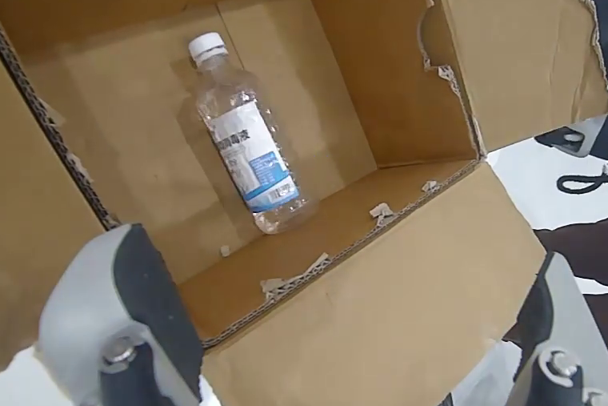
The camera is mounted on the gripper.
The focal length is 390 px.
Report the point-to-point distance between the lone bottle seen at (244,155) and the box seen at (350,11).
The distance is about 18.7 centimeters.
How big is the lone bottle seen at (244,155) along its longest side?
About 18.4 centimeters.
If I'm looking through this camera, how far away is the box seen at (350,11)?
Estimated at 38.3 centimeters.
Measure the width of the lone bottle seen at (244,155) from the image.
Probably around 5.8 centimeters.
